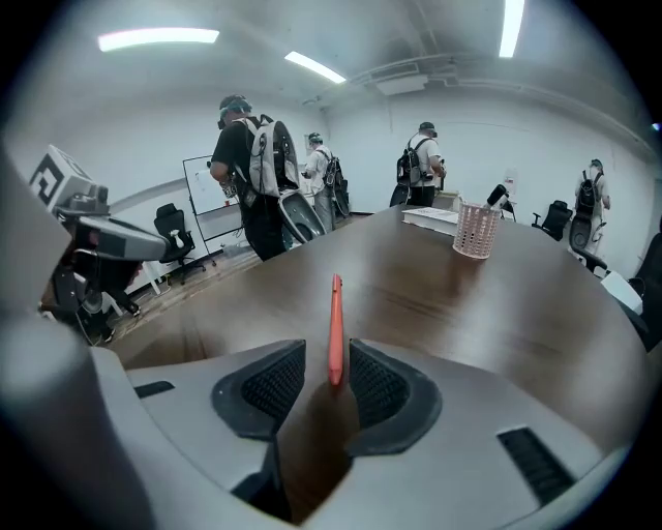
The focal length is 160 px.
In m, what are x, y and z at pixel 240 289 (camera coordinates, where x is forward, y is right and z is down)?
(0.233, -0.142, 0.044)

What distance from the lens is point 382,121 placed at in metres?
2.738

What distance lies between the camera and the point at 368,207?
156.24 inches

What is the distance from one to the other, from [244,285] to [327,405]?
21.6cm

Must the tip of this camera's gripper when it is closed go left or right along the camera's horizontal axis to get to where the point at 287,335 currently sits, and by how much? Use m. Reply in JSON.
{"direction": "left", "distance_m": 0.036}

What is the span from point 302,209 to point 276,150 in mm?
434

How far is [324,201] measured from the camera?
7.616 feet

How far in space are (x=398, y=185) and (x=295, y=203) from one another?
150.5 cm

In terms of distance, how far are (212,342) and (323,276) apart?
175 mm

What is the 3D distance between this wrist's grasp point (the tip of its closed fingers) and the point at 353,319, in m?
0.068

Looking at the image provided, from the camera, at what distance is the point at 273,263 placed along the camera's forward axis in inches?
11.94

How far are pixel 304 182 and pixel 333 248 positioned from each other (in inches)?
127.81

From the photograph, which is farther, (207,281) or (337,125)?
(337,125)

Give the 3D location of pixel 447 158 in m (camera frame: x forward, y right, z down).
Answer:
(2.294, 2.325, -2.019)

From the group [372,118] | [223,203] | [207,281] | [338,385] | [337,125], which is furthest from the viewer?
[337,125]

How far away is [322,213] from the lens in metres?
2.413

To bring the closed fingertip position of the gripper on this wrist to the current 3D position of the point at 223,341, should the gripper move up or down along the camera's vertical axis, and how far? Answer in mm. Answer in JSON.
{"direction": "down", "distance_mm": 35}

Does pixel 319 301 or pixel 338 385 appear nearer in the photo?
pixel 338 385

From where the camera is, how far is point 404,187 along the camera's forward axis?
1.752 meters

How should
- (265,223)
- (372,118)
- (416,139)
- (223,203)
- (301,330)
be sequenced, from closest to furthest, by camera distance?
(301,330)
(265,223)
(416,139)
(223,203)
(372,118)

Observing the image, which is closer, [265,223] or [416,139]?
[265,223]

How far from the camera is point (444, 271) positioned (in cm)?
22.3

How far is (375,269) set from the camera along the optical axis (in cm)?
25.1

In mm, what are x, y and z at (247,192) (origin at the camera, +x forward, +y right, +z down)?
(815, -472, -410)

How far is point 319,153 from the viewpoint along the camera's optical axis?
193.5 centimetres

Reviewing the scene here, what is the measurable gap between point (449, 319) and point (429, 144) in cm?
206.1

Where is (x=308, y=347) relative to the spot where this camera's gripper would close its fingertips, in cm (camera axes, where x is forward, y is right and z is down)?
(3.3, -1.2, 2.9)
